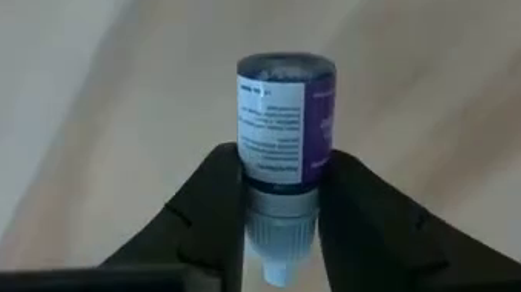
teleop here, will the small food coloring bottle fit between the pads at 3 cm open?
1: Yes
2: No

1

